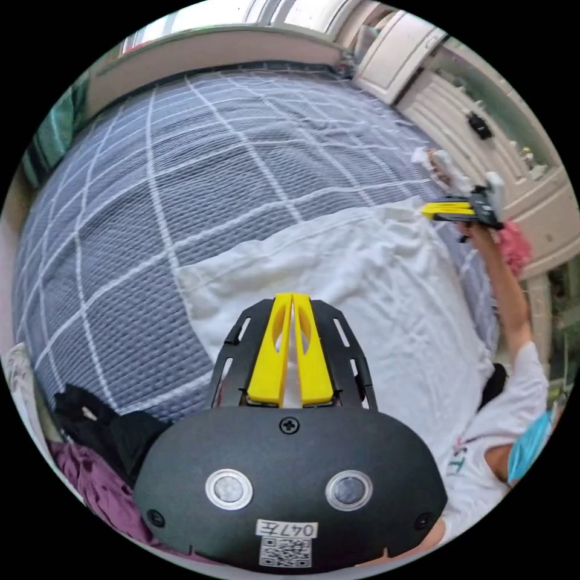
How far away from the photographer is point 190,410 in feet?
0.524

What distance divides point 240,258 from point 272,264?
4.6 cm

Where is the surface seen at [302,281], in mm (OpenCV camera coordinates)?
(12, -19, 239)

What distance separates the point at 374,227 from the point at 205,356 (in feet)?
1.210

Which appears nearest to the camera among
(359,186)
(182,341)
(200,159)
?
(182,341)

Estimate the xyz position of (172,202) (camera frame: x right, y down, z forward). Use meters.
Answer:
(-0.198, -0.150, 0.211)

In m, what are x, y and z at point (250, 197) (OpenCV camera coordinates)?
(-0.072, -0.160, 0.250)

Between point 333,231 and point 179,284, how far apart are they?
0.827 feet

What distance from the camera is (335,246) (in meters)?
0.269

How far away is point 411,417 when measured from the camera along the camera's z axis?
0.241m

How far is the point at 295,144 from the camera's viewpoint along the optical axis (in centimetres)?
32.2

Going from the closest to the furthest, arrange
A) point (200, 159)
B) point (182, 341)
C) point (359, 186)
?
point (182, 341), point (200, 159), point (359, 186)

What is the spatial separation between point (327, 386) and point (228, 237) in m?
0.227

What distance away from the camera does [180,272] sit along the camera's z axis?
19.6cm

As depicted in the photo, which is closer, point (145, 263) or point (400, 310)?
point (145, 263)

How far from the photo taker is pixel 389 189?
381 mm

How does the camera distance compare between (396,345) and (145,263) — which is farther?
(396,345)

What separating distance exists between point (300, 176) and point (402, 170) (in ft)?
1.513

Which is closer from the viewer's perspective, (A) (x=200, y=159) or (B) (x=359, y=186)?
(A) (x=200, y=159)

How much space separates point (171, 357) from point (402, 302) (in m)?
0.384

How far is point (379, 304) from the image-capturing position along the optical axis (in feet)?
0.886

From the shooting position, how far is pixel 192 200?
222mm

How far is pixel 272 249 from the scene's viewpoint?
238mm
